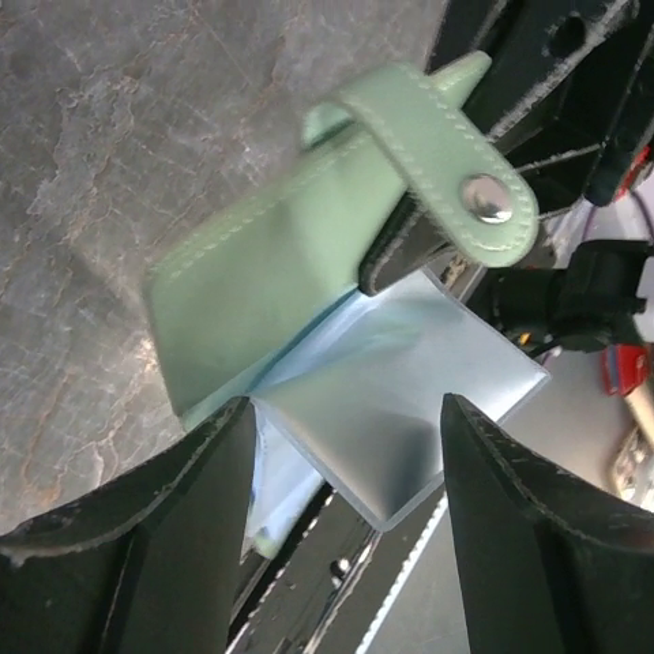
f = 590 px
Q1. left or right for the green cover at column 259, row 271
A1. I'd say left.

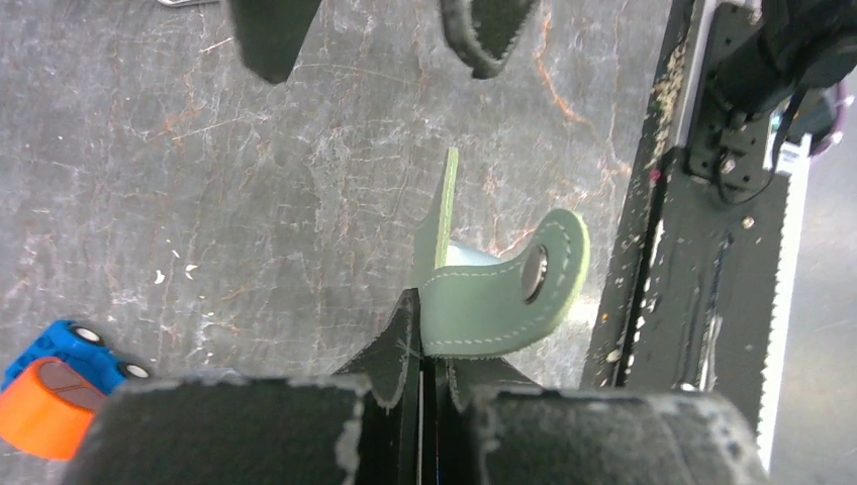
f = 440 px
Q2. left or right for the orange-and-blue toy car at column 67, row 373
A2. I'd say left.

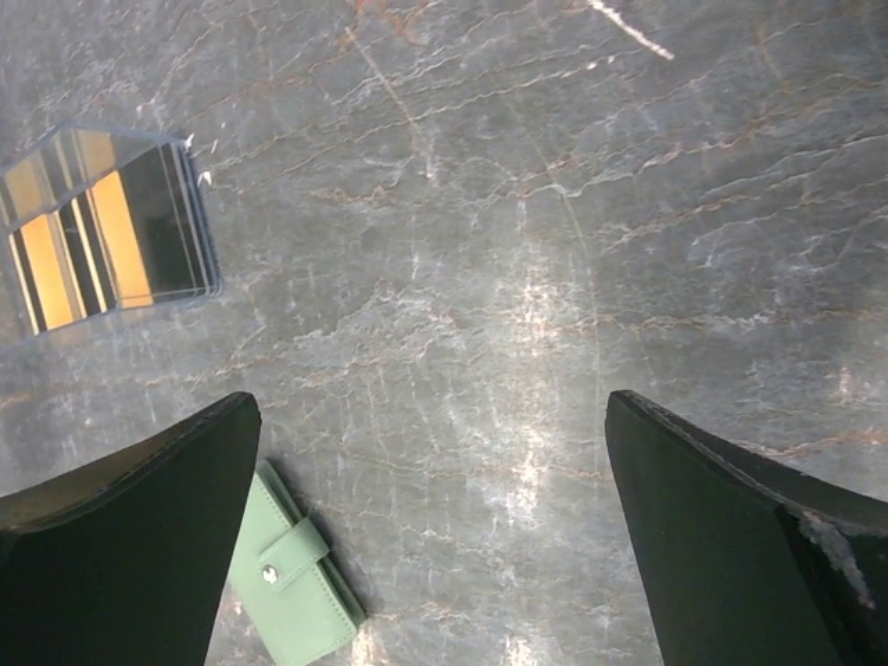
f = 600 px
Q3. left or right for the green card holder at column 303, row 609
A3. I'd say left.

